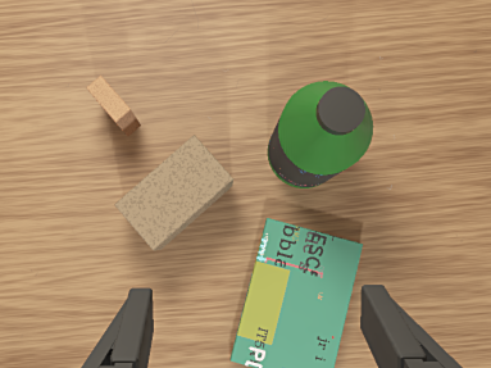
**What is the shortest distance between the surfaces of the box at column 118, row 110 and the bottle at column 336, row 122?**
approximately 4.8 inches

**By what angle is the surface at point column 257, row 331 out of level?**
approximately 0°

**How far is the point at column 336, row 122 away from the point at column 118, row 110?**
approximately 8.2 inches

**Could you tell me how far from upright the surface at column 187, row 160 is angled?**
approximately 90°

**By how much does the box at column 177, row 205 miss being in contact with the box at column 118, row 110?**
approximately 2.0 inches

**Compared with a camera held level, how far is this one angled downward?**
approximately 85°

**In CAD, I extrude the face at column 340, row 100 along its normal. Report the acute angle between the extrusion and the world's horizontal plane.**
approximately 90°

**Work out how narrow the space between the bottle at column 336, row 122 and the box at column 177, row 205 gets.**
approximately 1.6 inches

